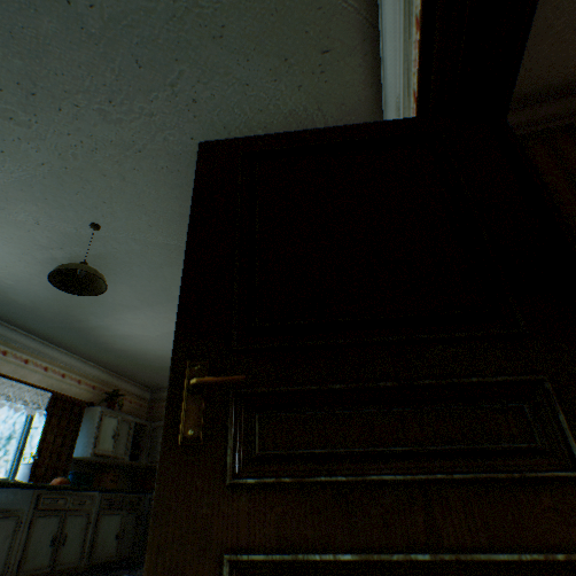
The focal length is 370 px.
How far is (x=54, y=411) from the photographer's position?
5961 millimetres

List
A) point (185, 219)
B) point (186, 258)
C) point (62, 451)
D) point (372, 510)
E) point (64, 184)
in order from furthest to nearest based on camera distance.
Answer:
point (62, 451) > point (185, 219) > point (64, 184) > point (186, 258) > point (372, 510)

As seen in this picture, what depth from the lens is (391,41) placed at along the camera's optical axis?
2.15 m

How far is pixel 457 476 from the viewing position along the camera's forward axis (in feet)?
3.07

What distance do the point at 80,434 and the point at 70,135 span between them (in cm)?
573

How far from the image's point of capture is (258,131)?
2713mm

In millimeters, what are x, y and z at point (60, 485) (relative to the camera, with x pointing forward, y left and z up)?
(5175, 3278, -2819)

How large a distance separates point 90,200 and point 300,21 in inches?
91.6

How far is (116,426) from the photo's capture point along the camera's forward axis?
6.83m

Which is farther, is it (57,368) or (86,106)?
(57,368)

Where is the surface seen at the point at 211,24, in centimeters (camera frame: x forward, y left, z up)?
(206, 45, 155)

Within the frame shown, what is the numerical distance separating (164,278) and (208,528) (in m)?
3.82

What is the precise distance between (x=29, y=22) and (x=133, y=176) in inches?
47.4

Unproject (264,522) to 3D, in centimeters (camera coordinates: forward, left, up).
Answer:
(92, 6, -57)

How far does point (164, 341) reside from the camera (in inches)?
242

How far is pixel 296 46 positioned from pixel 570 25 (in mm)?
1628

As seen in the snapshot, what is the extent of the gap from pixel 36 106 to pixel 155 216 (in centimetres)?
129

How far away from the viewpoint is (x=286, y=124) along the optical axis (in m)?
2.68

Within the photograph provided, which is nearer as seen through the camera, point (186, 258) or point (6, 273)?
point (186, 258)

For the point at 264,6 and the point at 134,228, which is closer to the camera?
the point at 264,6

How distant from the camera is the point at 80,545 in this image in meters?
5.42

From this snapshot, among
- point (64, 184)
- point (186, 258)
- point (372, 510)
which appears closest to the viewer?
point (372, 510)

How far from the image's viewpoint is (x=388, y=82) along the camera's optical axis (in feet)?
7.84
